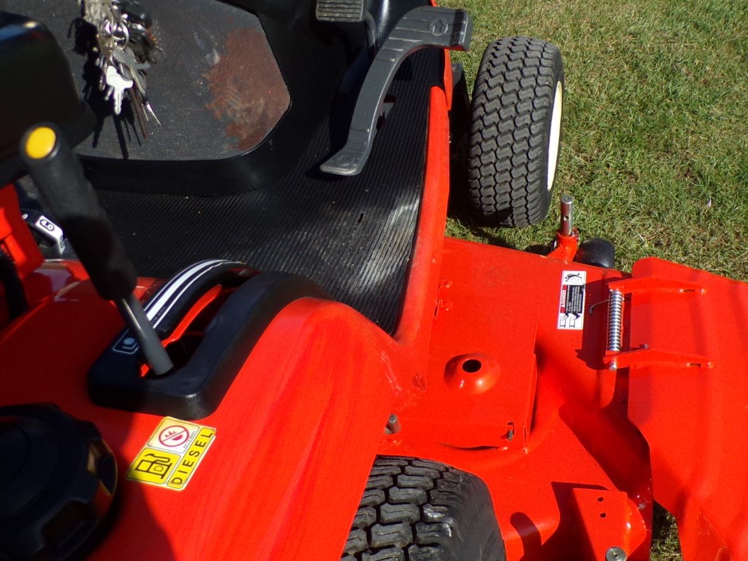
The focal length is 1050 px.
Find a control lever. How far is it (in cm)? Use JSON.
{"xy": [91, 235], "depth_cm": 58.8}
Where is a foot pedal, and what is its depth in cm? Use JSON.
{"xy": [386, 70], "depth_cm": 122.7}
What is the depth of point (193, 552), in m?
0.646
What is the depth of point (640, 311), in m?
1.181
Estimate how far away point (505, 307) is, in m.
1.215
